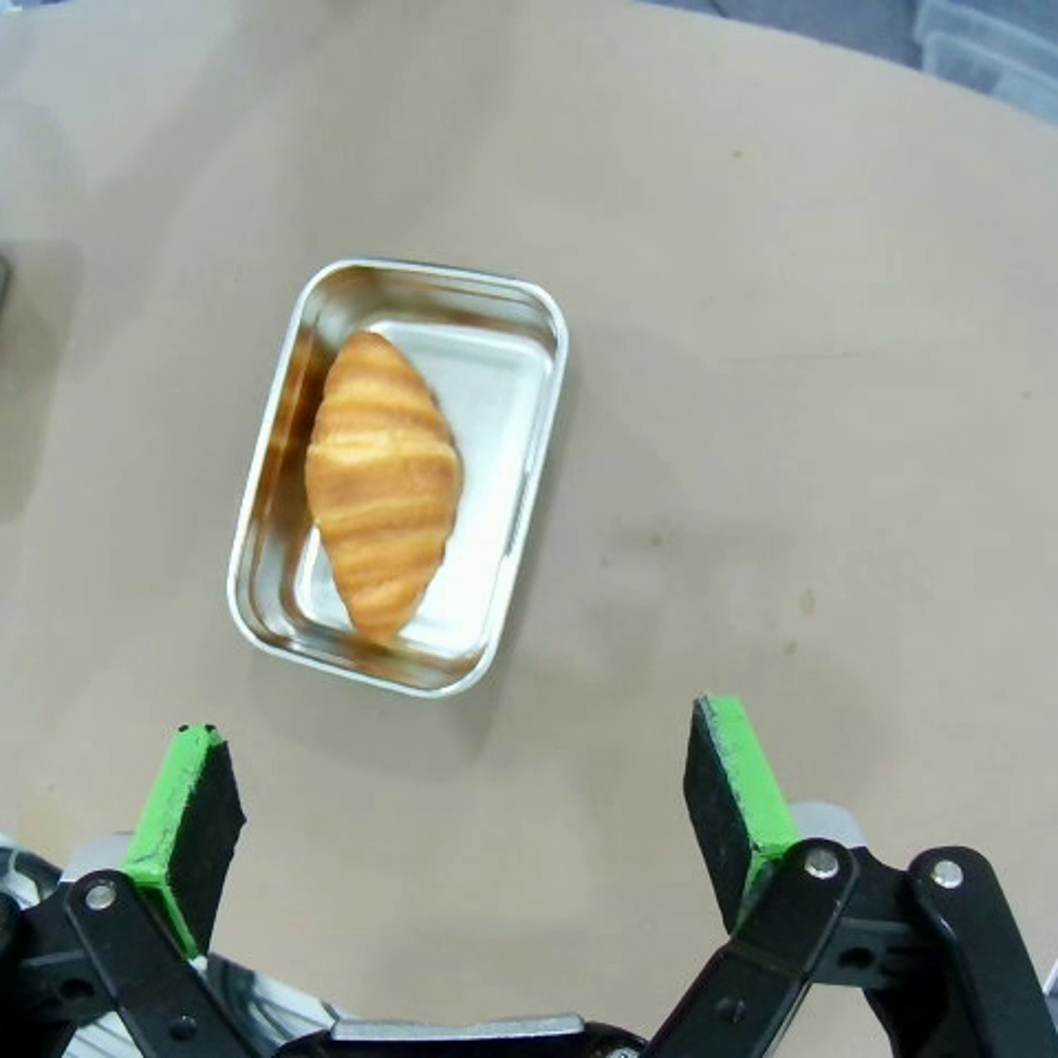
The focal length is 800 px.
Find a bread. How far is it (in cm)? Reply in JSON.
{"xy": [384, 463], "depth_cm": 35.0}
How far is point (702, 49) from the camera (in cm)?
37.0
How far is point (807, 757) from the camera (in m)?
0.347
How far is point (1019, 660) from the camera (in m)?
0.323
